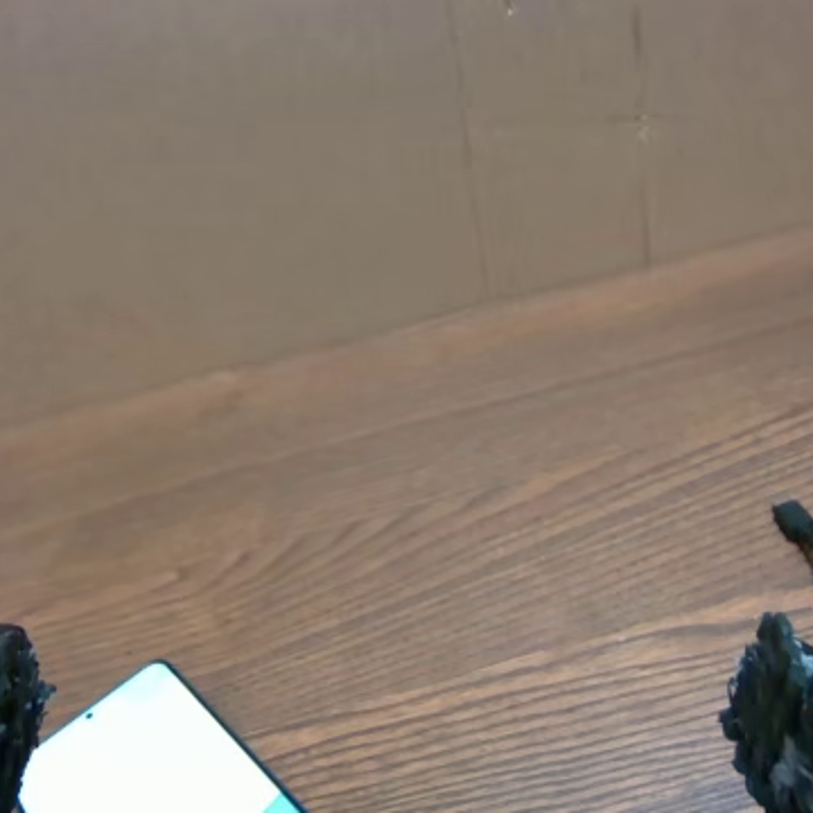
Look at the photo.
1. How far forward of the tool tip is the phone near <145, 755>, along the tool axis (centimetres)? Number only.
13.1
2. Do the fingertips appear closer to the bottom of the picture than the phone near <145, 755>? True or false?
false
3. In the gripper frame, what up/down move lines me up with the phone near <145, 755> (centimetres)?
18.3 down
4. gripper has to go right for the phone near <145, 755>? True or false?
false
